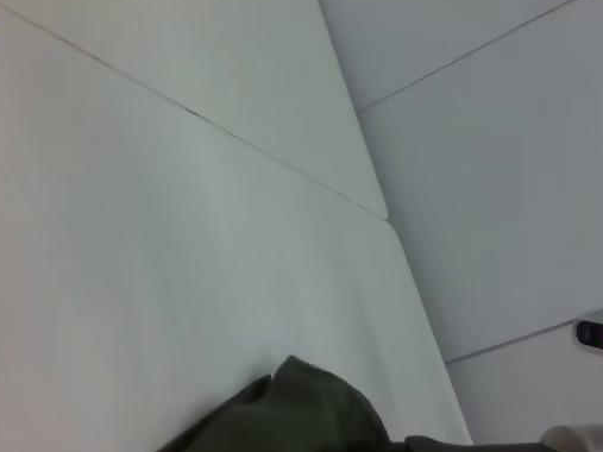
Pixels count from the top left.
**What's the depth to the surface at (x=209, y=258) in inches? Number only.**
20.4

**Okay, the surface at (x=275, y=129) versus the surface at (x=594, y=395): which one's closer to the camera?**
surface at (x=275, y=129)

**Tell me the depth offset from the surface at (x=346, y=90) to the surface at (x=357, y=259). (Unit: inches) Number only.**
-10.6

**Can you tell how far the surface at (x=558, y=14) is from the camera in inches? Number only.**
38.4

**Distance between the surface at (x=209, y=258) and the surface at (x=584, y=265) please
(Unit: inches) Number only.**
22.4

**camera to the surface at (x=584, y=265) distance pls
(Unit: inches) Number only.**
35.9

